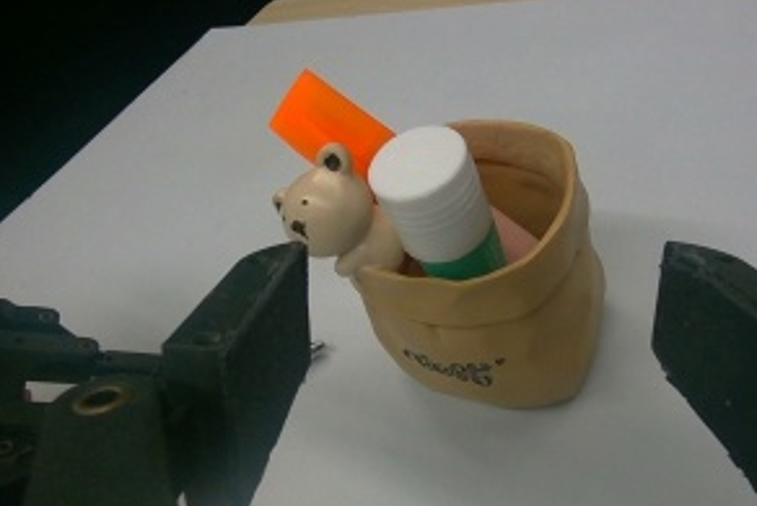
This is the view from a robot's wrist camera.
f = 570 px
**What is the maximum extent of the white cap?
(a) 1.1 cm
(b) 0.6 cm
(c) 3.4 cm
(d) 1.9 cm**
c

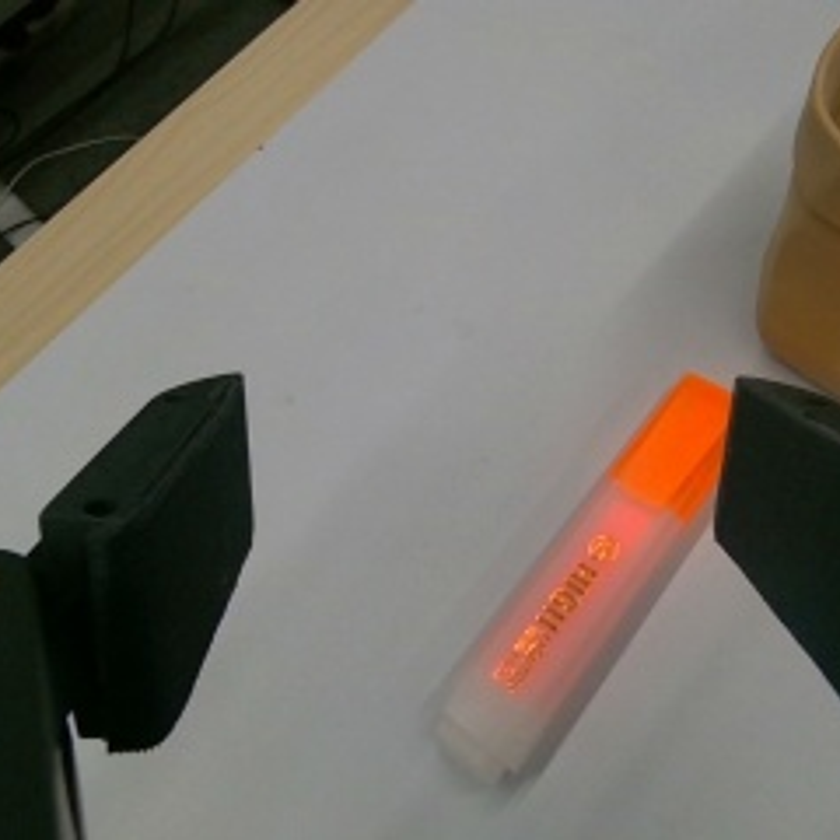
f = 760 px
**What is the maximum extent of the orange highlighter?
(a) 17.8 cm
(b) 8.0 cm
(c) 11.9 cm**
c

